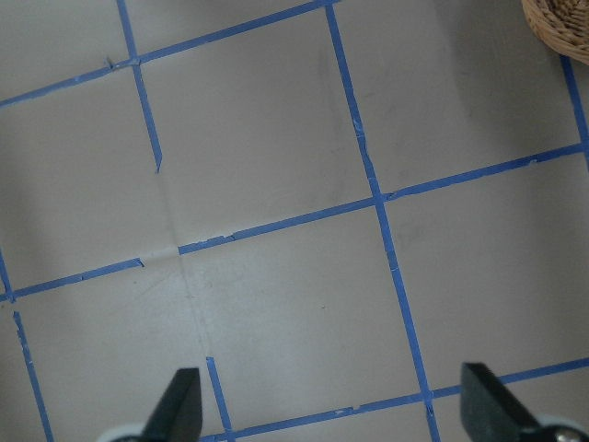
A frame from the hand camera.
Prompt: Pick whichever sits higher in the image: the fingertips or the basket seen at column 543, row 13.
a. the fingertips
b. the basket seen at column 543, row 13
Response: b.

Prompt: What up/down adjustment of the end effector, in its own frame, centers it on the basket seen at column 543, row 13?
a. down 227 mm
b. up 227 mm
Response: b.

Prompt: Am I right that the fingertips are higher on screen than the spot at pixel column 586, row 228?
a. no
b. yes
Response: a.

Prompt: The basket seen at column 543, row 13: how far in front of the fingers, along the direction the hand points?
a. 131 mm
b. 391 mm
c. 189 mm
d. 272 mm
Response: d.

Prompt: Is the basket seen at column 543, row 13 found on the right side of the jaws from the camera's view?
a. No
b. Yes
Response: b.

